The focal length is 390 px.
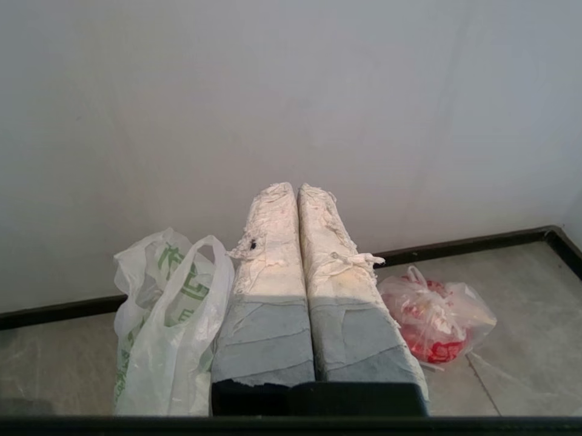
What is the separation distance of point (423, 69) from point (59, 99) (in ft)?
1.788

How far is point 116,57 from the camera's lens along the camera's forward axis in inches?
19.89

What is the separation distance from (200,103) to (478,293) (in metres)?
0.731

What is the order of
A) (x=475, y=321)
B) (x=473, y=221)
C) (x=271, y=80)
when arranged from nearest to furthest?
(x=271, y=80)
(x=475, y=321)
(x=473, y=221)

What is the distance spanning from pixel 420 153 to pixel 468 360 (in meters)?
0.415

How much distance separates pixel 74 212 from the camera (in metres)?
0.657

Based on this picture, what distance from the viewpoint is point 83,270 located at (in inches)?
29.76

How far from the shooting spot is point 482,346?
81.5 cm

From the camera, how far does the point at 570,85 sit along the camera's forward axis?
0.722 meters

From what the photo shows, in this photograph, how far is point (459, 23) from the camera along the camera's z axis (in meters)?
0.593

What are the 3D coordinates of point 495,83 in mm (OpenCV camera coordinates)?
(341, -226, 681)

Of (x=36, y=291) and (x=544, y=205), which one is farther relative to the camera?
(x=544, y=205)

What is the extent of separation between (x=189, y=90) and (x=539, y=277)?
2.888ft

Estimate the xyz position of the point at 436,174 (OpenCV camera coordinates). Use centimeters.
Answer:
(28.5, -8.6, 79.7)

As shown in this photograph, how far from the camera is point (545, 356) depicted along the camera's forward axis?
0.804m

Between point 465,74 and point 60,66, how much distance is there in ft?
1.997

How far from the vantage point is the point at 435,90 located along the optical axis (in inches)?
26.06

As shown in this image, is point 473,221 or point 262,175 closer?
point 262,175

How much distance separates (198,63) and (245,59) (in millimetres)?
67

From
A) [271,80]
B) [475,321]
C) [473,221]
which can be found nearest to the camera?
[271,80]

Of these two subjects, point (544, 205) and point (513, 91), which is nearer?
point (513, 91)

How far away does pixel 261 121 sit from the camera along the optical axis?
0.623 metres

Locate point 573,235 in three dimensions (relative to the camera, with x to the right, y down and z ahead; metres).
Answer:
(0.675, 0.042, 0.987)
